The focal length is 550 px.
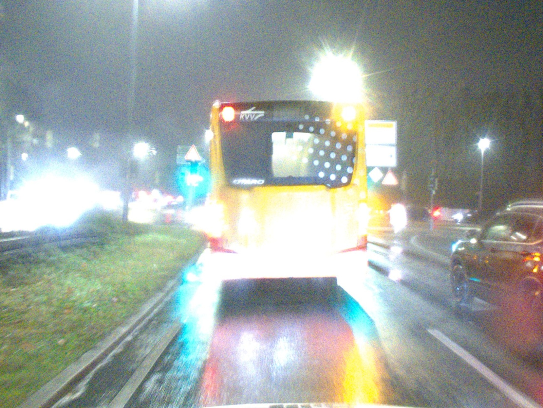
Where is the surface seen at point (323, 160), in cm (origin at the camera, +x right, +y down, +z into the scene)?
(77, -62, 814)

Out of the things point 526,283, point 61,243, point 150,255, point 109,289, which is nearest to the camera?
point 526,283

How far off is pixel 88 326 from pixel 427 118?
26.8m

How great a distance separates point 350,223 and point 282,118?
1.80 meters

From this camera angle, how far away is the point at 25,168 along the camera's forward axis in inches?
323

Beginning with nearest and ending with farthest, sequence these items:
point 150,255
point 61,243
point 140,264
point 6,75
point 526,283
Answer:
point 526,283, point 61,243, point 140,264, point 150,255, point 6,75

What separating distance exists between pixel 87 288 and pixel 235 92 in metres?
3.53

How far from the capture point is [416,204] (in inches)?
969

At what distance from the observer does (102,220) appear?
539 inches

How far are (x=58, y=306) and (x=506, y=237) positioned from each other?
6107mm

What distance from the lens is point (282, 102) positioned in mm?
8140

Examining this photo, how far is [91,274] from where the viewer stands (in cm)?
949

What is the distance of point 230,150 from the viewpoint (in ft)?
26.5

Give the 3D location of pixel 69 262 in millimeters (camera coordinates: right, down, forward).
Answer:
(-3673, 1017, 10063)

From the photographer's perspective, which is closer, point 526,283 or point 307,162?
point 526,283

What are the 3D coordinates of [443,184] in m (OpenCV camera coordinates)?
(9.86, -1.06, 31.22)

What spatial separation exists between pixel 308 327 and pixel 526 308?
307 centimetres

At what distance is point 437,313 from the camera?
7.56m

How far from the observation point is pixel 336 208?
812 centimetres

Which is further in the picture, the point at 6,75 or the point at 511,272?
the point at 6,75

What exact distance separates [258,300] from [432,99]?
2439cm

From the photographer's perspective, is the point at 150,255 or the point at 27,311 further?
the point at 150,255

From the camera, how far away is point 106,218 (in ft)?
45.2
